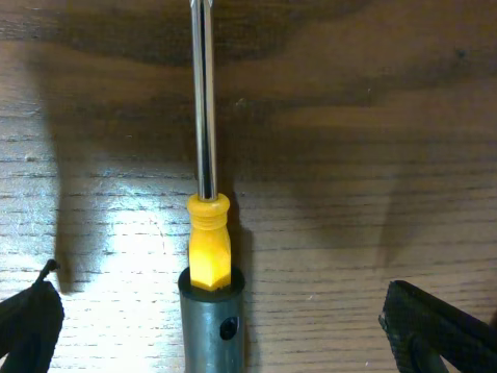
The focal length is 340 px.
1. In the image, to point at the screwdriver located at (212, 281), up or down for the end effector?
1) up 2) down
1
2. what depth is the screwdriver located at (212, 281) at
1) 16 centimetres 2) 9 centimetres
2
